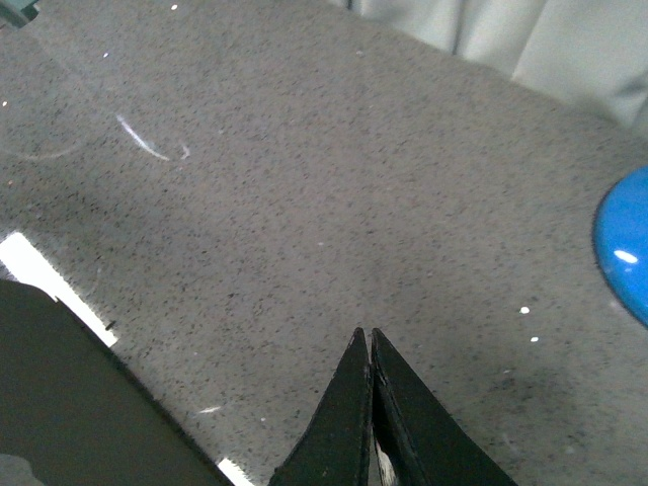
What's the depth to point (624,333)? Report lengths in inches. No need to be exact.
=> 9
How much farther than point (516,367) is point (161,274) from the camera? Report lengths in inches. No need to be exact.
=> 2
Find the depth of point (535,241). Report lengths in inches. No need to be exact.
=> 11
